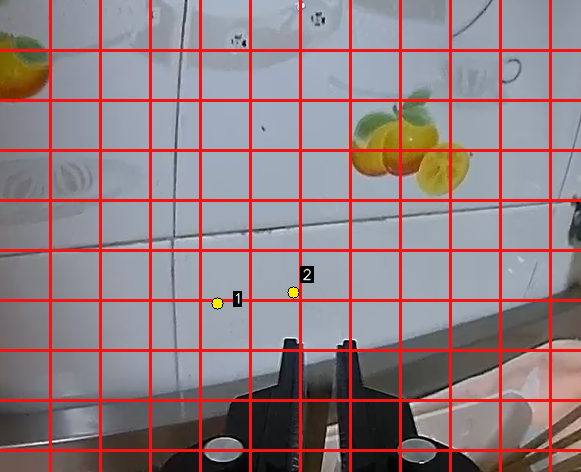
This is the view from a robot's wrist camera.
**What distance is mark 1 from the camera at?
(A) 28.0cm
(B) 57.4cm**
(A)

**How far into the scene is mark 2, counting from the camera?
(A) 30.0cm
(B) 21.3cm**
(A)

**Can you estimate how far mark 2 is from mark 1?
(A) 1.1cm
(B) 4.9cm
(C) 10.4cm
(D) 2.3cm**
(B)

